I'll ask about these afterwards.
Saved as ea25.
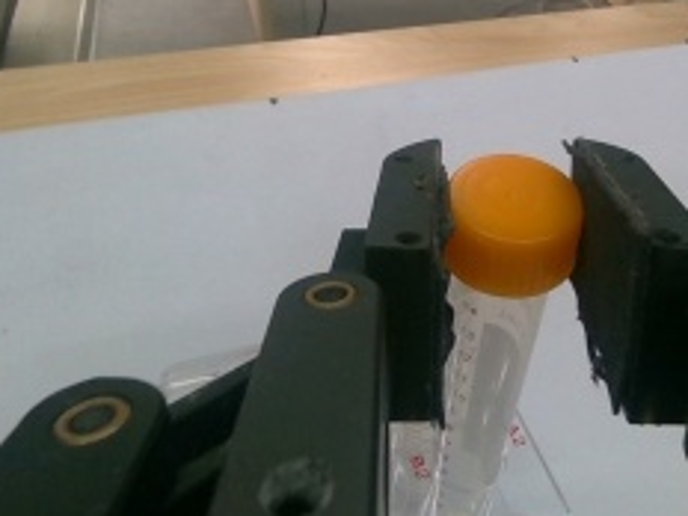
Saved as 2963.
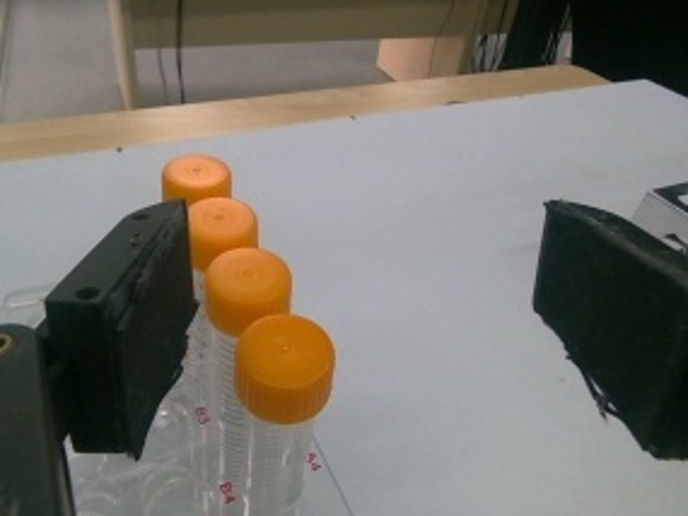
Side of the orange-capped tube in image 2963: left.
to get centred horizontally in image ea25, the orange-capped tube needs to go left.
